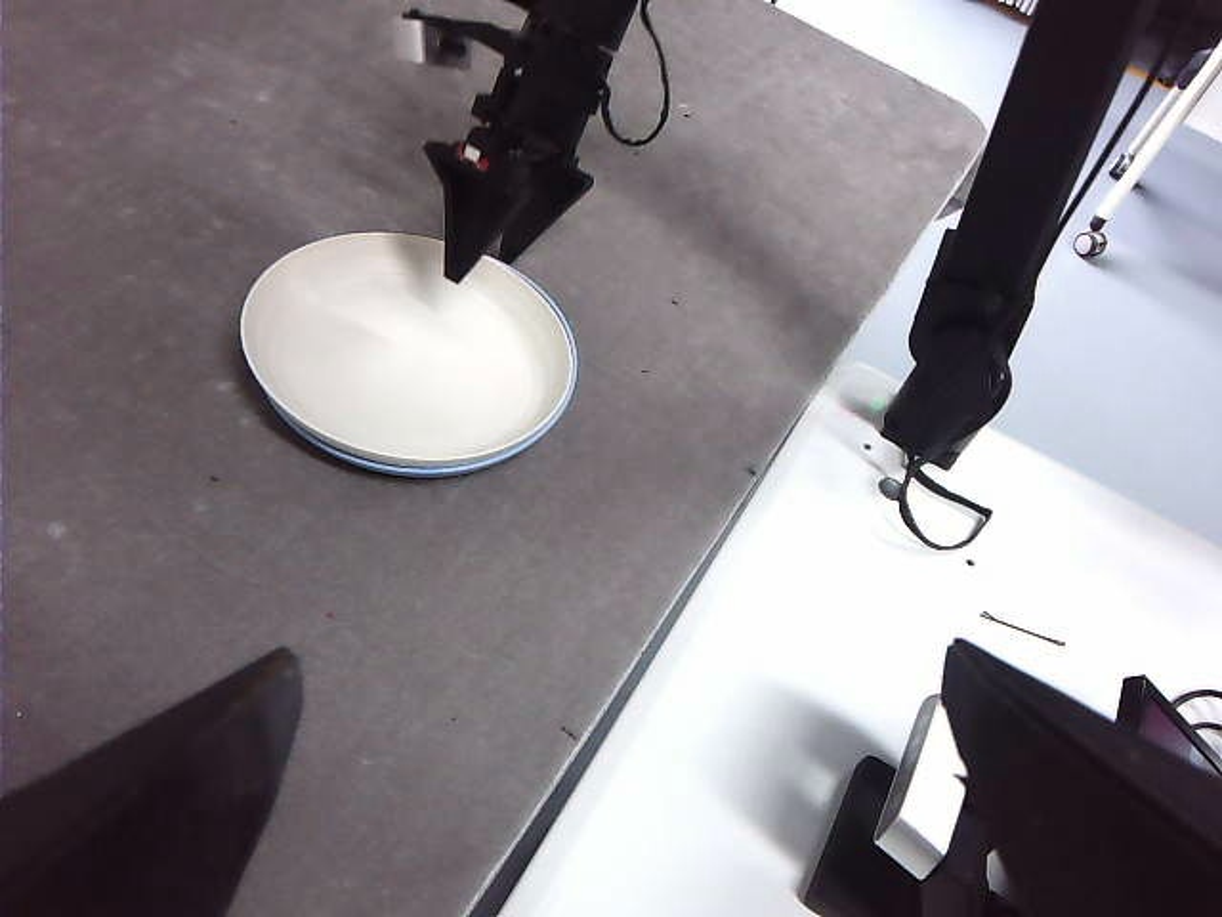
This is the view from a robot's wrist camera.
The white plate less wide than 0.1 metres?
no
